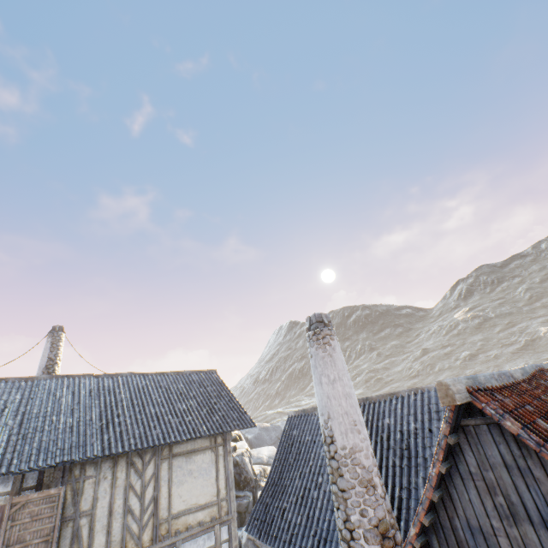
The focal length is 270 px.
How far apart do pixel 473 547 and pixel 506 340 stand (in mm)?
66473

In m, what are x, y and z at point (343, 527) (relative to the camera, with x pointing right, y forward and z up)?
(1.27, 4.98, -4.61)

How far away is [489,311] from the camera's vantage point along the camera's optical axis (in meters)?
70.5

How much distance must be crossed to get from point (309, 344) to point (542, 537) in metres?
4.36

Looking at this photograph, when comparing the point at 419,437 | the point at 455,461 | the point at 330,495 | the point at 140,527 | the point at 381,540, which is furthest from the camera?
the point at 140,527

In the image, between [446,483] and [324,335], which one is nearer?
[446,483]

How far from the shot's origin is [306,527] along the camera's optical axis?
7.01 metres

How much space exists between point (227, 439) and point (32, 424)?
22.0ft

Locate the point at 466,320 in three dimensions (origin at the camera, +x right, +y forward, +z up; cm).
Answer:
(4990, 7112, -1211)

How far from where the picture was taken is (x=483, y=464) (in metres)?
3.94

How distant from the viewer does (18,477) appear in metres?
7.59

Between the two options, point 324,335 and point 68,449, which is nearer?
point 324,335

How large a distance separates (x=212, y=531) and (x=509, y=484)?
10.2 metres

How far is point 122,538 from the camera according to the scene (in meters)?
8.29

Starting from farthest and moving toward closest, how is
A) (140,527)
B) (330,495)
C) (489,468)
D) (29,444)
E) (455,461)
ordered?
(140,527) > (29,444) > (330,495) > (455,461) > (489,468)

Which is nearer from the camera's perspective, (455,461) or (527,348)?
(455,461)

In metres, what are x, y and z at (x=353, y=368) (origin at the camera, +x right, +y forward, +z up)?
(22.96, 79.44, -27.43)

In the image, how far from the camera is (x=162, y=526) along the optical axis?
8961 millimetres

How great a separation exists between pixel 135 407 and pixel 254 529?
19.8 ft

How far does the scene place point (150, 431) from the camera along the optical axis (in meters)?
9.84

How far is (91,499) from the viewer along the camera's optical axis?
27.1 ft

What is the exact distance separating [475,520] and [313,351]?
3.62 meters

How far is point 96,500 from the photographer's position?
833 cm
